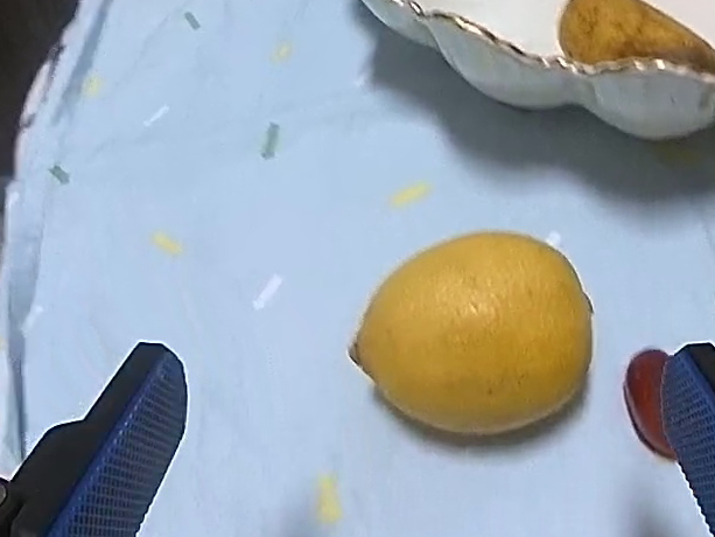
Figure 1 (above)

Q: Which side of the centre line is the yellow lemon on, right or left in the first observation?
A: right
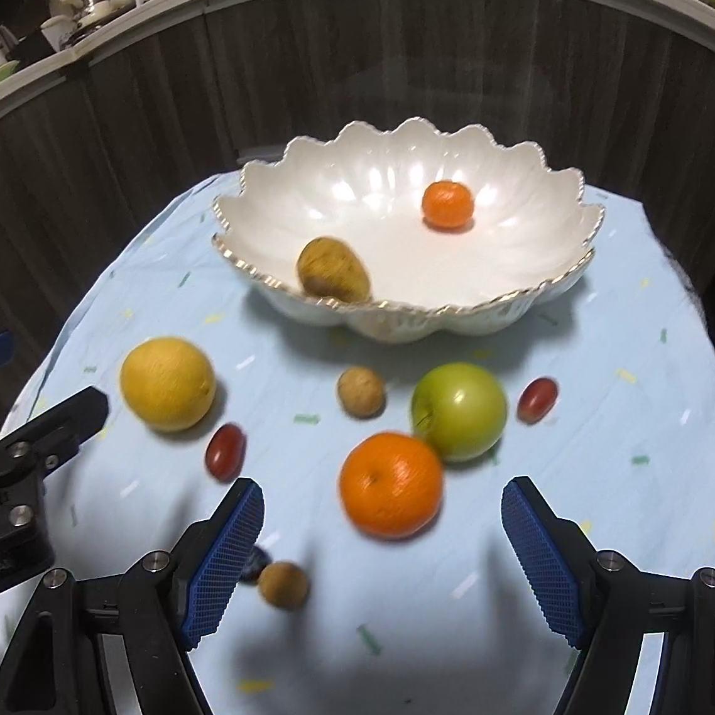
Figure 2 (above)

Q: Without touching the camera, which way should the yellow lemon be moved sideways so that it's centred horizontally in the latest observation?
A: right
